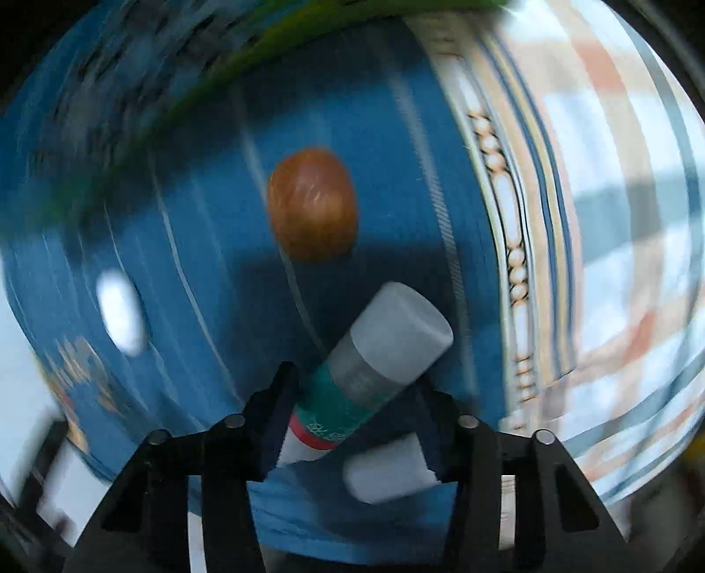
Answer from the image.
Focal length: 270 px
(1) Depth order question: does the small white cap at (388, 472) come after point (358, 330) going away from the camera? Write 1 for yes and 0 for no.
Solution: 1
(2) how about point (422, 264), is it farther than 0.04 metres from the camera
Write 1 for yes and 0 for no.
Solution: 1
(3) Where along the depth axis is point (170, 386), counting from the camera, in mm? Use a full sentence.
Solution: Point (170, 386) is at a depth of 168 millimetres.
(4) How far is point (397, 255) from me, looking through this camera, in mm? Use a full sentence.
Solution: Along the camera's viewing axis, point (397, 255) is 103 millimetres out.
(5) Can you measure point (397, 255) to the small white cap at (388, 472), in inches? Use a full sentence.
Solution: Point (397, 255) and the small white cap at (388, 472) are 4.4 inches apart.
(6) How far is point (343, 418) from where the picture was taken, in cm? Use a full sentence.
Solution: The range from the camera to point (343, 418) is 10.2 centimetres.
